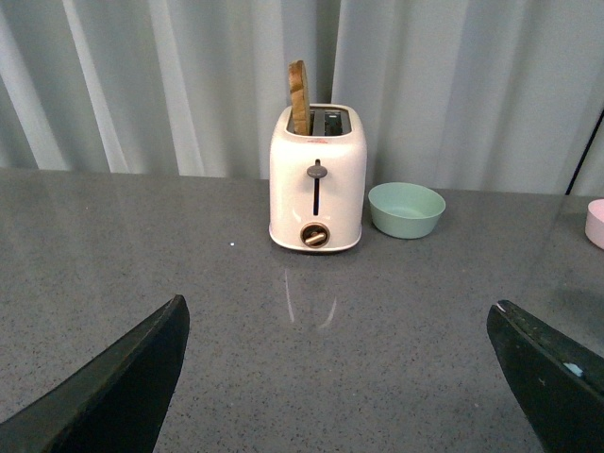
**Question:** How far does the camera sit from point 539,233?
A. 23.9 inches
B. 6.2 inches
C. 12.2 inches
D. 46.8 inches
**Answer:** A

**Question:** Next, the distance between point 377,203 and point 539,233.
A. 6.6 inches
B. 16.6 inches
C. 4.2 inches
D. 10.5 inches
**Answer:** D

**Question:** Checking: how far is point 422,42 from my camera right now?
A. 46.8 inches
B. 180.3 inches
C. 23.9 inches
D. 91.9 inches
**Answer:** C

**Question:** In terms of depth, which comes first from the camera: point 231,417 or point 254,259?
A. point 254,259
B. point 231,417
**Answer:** B

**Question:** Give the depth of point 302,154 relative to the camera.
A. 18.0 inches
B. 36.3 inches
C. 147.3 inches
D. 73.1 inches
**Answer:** A

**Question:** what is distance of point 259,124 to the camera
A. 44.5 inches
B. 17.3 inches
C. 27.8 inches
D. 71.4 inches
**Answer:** C

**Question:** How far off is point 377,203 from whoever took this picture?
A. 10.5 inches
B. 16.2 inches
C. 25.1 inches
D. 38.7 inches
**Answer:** C

